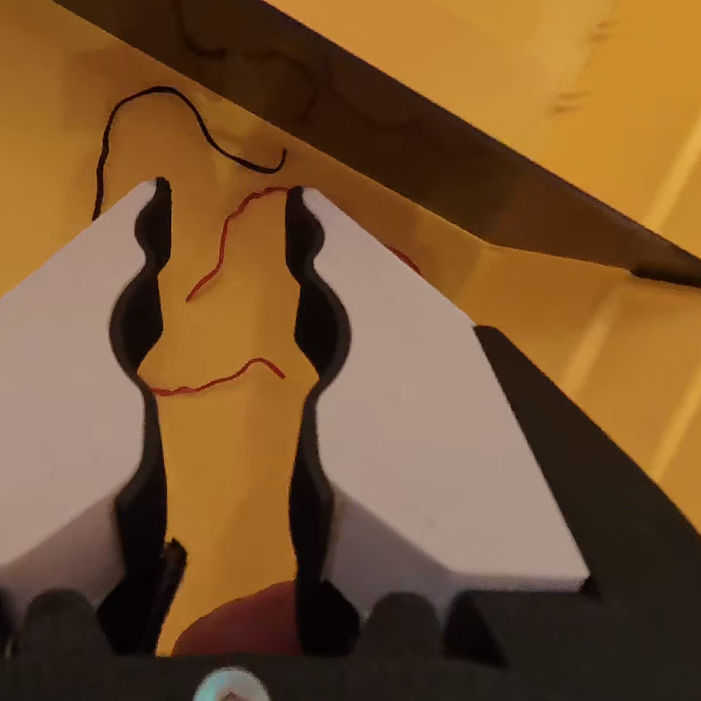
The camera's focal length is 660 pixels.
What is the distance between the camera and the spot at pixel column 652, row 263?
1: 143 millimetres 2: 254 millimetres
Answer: 1
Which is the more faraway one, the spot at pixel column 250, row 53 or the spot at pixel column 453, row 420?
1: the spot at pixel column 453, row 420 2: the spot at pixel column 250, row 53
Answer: 2
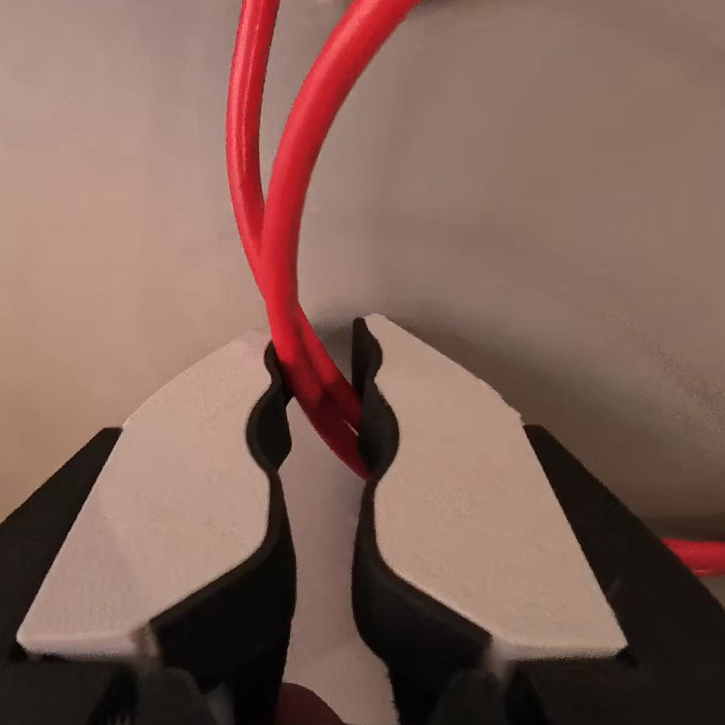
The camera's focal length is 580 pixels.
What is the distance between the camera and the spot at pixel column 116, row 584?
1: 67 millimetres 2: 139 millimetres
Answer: 1
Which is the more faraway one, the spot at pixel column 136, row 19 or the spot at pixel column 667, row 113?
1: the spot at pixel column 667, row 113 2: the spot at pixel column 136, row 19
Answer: 2
